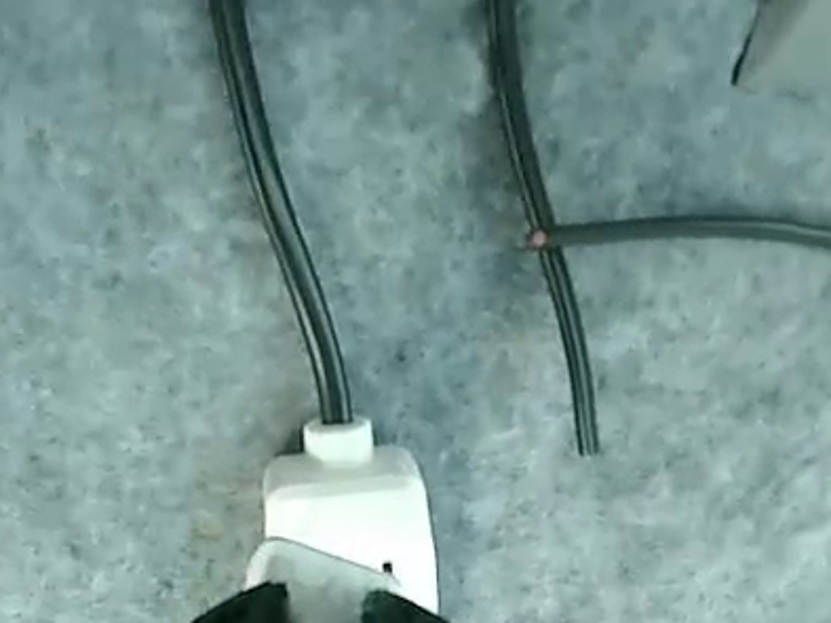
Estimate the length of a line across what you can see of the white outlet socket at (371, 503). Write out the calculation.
Physical span ≈ 3.0 cm
Edge pixels: (274, 461), (431, 529)
Span in pixels = √((431 - 274)² + (529 - 461)²) = 171 px
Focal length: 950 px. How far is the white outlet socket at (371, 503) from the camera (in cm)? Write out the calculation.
Depth = focal length · physical span / span in pixels = 950 · 3.0 / 171 = 16.7 cm
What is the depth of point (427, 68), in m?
0.15
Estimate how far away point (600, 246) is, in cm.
16.8
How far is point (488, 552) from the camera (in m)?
0.19
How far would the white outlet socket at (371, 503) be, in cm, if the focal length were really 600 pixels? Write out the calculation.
Depth = focal length · physical span / span in pixels = 600 · 3.0 / 171 = 10.5 cm
